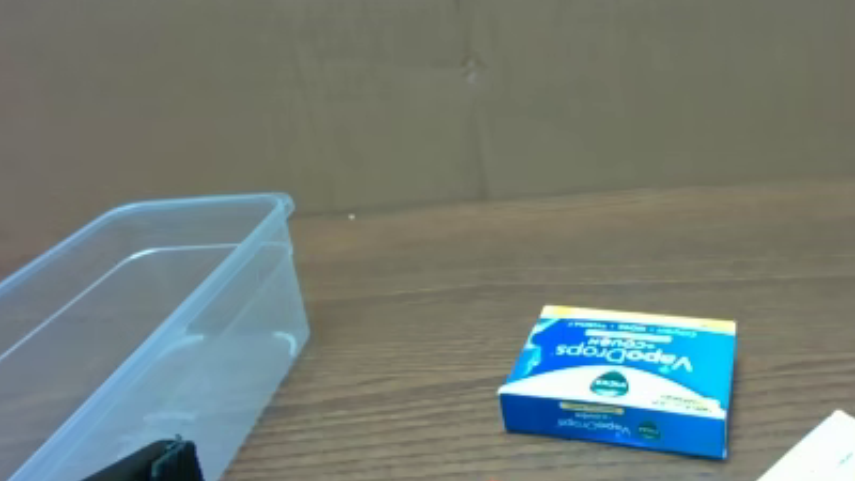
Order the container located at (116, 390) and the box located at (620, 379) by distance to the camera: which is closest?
Closer: the container
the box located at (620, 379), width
It's about 112 mm across.
